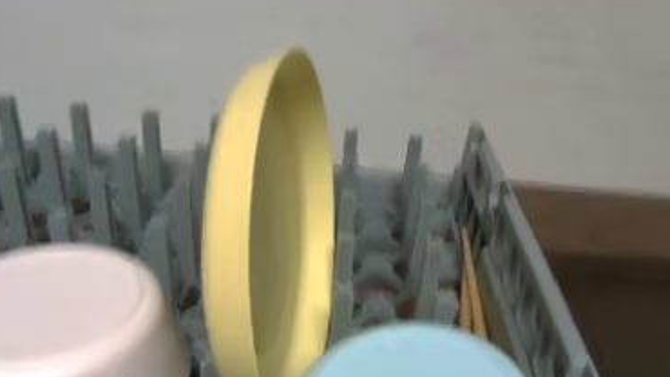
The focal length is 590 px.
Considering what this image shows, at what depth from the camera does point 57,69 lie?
61.5cm

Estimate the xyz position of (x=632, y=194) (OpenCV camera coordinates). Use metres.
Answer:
(0.343, 0.007, 0.638)

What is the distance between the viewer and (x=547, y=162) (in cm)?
62.8

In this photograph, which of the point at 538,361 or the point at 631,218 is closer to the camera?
the point at 538,361

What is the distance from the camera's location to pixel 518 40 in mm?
575

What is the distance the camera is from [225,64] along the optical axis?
603mm

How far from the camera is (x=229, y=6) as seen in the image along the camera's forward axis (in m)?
0.579

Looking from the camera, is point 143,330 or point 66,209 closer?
point 143,330

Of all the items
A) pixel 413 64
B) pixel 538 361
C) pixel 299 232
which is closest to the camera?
pixel 538 361

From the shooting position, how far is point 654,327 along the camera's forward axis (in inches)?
17.00

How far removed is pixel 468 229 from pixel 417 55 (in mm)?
219

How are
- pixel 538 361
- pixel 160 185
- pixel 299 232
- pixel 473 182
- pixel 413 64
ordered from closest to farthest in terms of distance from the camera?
pixel 538 361
pixel 299 232
pixel 473 182
pixel 160 185
pixel 413 64

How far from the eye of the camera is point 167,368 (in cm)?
29.7

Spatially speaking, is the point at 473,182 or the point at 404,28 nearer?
the point at 473,182

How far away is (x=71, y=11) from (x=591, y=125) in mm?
526

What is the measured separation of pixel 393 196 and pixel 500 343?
233 mm

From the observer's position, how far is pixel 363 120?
619 millimetres

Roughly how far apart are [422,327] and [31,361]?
0.166m

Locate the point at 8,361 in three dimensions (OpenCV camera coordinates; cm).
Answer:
(-13.3, 7.2, 25.8)

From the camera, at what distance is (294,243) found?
367 mm

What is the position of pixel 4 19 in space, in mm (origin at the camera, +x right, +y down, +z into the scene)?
(-302, -156, 598)

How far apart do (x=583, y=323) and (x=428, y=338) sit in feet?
0.759

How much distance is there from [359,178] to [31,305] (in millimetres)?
324
